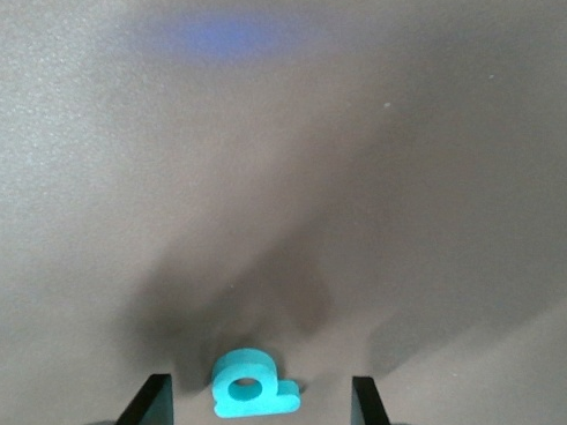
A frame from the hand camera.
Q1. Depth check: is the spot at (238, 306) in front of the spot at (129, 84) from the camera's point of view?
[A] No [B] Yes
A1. [A] No

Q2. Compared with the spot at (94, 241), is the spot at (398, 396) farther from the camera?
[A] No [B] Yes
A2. [B] Yes

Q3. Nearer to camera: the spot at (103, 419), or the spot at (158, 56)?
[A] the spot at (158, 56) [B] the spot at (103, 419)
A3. [A] the spot at (158, 56)

